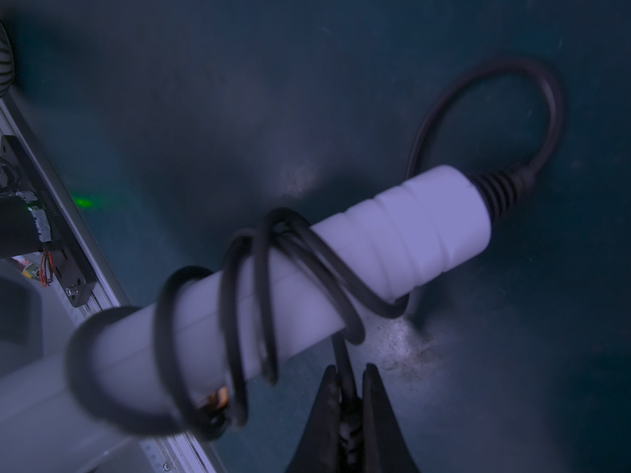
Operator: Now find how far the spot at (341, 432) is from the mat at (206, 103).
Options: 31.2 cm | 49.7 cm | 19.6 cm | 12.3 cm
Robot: 19.6 cm
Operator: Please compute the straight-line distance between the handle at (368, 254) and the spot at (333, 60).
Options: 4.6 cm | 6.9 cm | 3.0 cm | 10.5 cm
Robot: 10.5 cm
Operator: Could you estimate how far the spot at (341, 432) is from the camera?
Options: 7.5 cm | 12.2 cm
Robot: 7.5 cm
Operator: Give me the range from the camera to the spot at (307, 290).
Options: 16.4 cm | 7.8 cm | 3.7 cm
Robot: 7.8 cm
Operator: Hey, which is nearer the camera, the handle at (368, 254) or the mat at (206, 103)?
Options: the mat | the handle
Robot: the handle
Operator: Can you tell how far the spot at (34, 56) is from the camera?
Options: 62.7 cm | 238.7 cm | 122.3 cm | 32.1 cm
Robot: 32.1 cm
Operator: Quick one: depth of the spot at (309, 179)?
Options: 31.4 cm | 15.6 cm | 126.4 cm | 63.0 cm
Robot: 15.6 cm
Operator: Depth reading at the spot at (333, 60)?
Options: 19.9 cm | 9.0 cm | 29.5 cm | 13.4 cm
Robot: 13.4 cm
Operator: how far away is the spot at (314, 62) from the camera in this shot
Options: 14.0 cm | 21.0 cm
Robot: 14.0 cm
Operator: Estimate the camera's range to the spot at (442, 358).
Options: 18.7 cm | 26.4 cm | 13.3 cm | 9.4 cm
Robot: 13.3 cm
